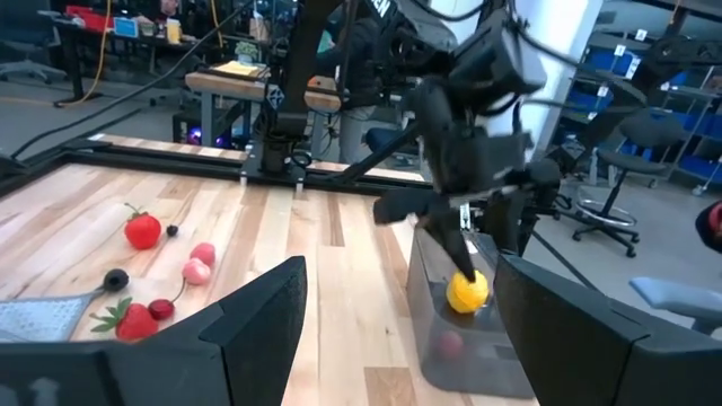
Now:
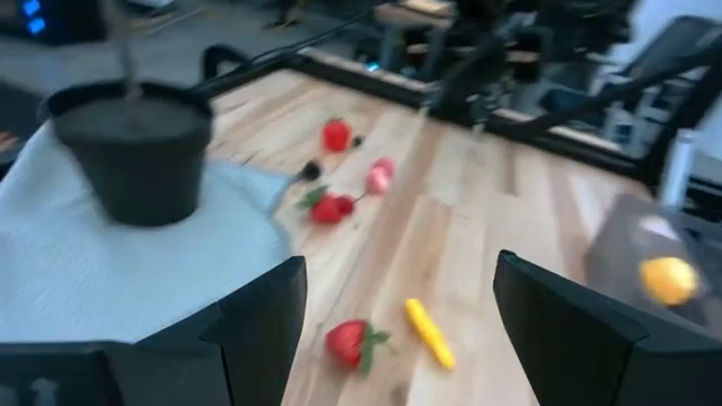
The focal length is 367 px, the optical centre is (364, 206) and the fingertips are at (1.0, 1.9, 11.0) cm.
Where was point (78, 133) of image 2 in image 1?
out of view
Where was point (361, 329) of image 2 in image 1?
out of view
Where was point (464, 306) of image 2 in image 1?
[307, 375]
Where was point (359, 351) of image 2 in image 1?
out of view
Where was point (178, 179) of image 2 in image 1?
out of view
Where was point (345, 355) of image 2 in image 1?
out of view
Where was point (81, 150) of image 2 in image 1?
out of view
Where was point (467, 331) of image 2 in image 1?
[311, 402]
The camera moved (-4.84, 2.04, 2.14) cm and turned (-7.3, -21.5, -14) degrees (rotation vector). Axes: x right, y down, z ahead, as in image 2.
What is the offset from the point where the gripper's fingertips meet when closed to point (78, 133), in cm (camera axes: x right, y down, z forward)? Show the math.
Match in image 1: out of view, so can't triangulate
Depth by eye ≈ 25.4 cm
Right of the camera ≈ -20.1 cm
Down from the camera ≈ -5.1 cm
Offset = (right, down, depth) - fingertips = (-20.1, -5.1, 25.4) - (1.0, 1.9, 11.0) = (-21.1, -7.0, 14.4) cm
Between the fingers? no
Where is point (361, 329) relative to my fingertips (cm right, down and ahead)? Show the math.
Match in image 1: out of view, so can't triangulate
Depth by eye ≈ 25.9 cm
Right of the camera = (x - centre x) · depth / focal length = (361 - 364) · 25.9 / 367 = -0.2 cm
Down from the camera = (y - centre y) · depth / focal length = (329 - 206) · 25.9 / 367 = 8.7 cm
Offset = (right, down, depth) - fingertips = (-0.2, 8.7, 25.9) - (1.0, 1.9, 11.0) = (-1.2, 6.8, 14.9) cm
Between the fingers? no
